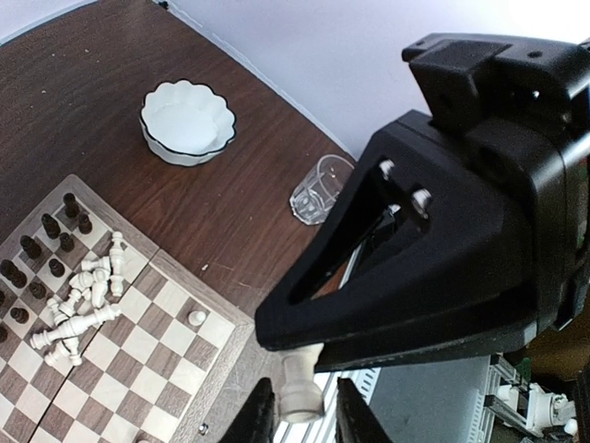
Operator: In which lateral direction, left or right, does the cream-white pawn near 76,325 sit relative to the gripper?
Robot: Left
Operator: By how much should the gripper move forward to bring its tips level with the white pawn near 197,317?
Robot: 18.1 centimeters
Operator: Please estimate the fingertips' distance from the white bowl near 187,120.
Robot: 43.0 centimeters
Operator: how far are the fingertips from the square wooden chessboard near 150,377?
Robot: 25.2 centimeters
Operator: how much do we shift the wrist sideways to center the fingers on the white pawn near 197,317
Robot: Left by 11.6 centimeters
